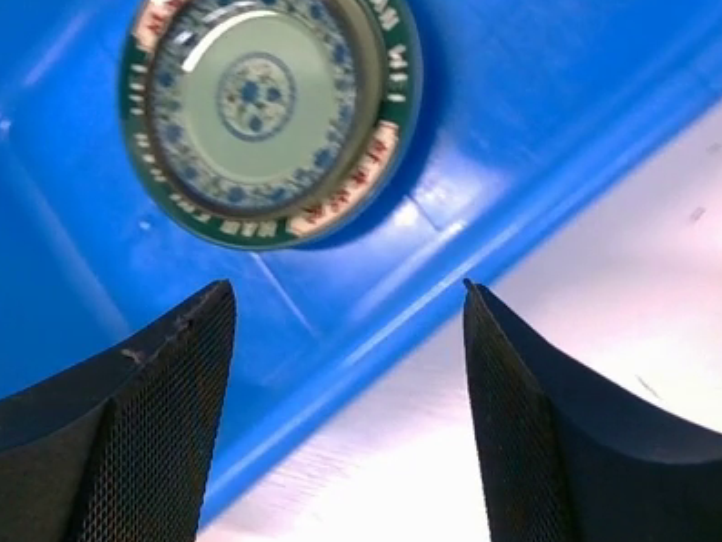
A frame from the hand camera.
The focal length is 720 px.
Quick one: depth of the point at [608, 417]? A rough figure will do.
The point at [608, 417] lies at roughly 8 cm from the camera.
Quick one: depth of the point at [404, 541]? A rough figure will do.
The point at [404, 541] lies at roughly 44 cm from the camera.
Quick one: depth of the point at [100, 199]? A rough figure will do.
The point at [100, 199] lies at roughly 50 cm from the camera.
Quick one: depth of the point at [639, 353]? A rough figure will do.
The point at [639, 353] lies at roughly 39 cm from the camera.
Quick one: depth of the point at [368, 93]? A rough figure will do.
The point at [368, 93] lies at roughly 39 cm from the camera.
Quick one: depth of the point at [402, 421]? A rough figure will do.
The point at [402, 421] lies at roughly 44 cm from the camera.
